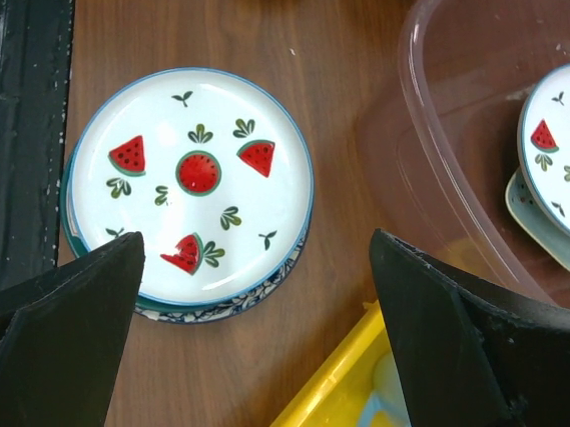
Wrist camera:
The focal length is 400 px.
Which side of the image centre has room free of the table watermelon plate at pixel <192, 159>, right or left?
right
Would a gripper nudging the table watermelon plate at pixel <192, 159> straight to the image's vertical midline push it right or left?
right
